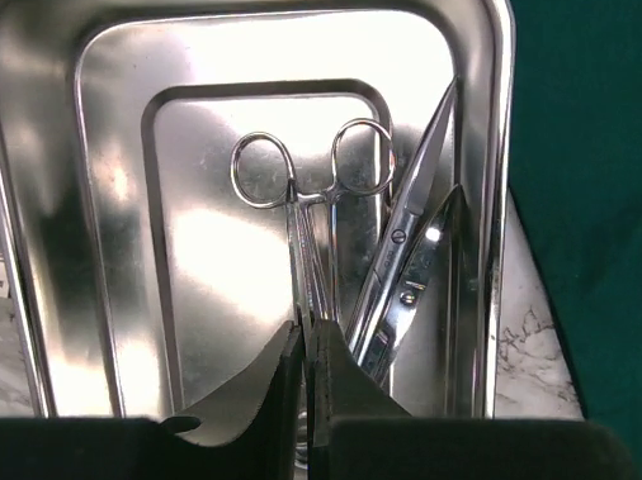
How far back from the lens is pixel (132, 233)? Approximately 202 mm
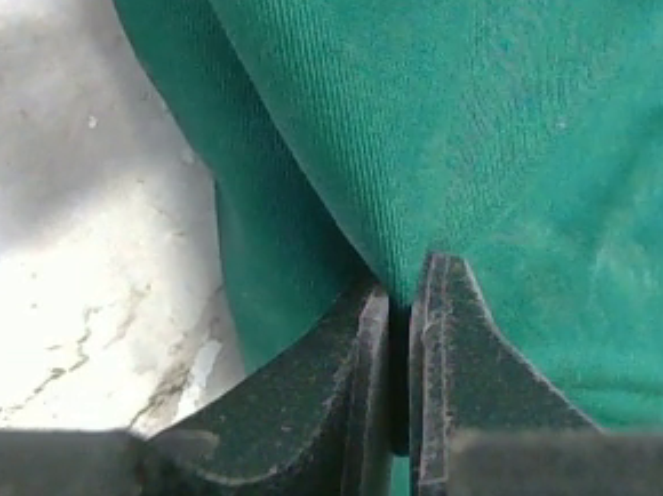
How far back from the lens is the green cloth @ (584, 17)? Approximately 188 mm
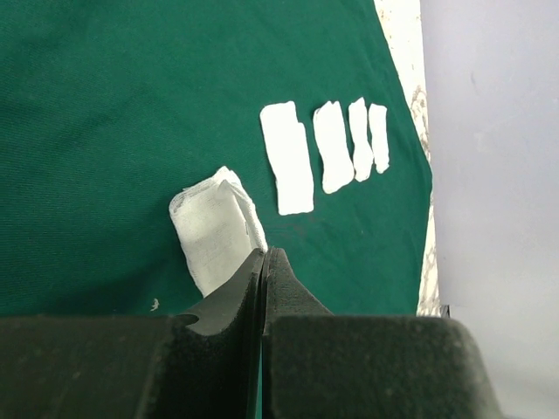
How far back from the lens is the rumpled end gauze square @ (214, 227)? Approximately 172 mm
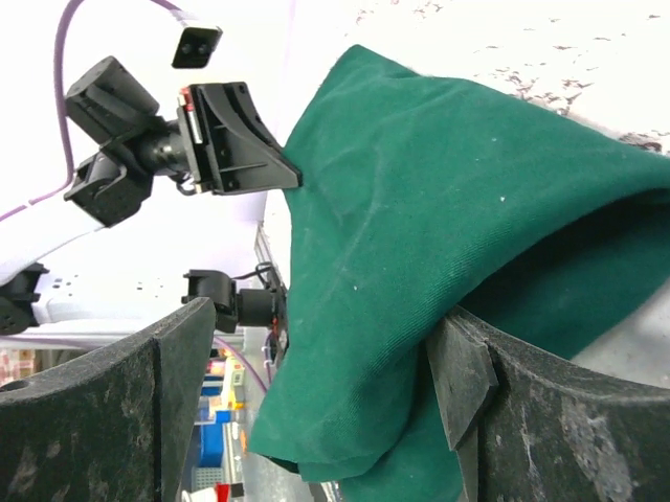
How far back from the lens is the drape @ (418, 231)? Approximately 152 mm
